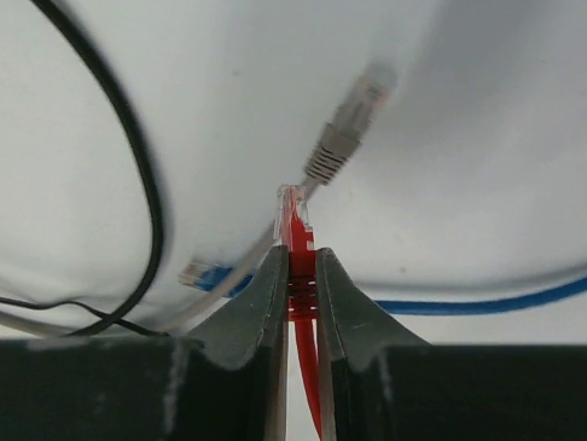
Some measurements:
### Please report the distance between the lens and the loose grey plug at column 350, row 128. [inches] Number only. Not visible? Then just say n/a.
7.1

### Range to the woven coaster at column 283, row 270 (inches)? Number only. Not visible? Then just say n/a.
n/a

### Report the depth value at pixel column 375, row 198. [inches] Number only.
7.6

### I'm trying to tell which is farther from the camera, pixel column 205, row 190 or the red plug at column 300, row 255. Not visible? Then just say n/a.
pixel column 205, row 190

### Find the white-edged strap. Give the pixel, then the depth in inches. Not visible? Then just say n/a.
n/a

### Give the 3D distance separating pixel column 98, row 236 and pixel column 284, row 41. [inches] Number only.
5.7

